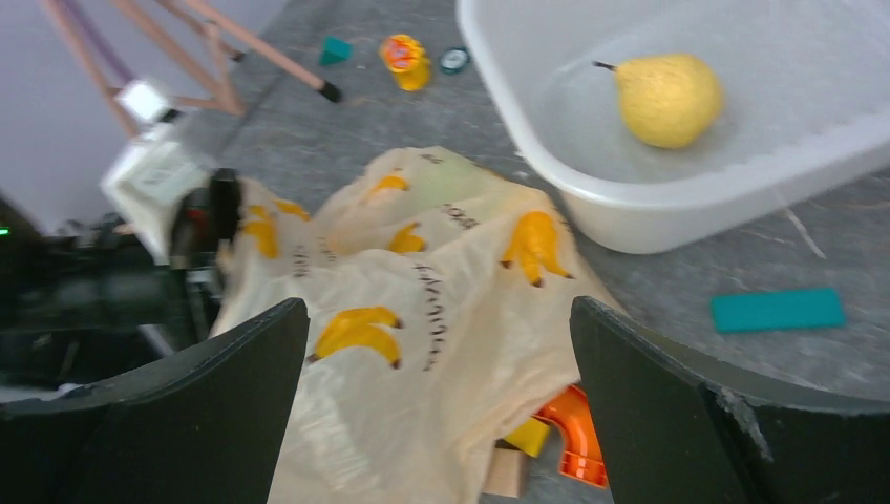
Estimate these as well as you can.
Operator: If the gripper visits the yellow pear and then comes home, is the outward part of the trip rightward as seen from the wrist camera?
(A) yes
(B) no
Robot: (A) yes
Operator: Which side of the gripper, from the camera's view, would a correct description put the yellow pear on, left or right?
(A) left
(B) right
Robot: (B) right
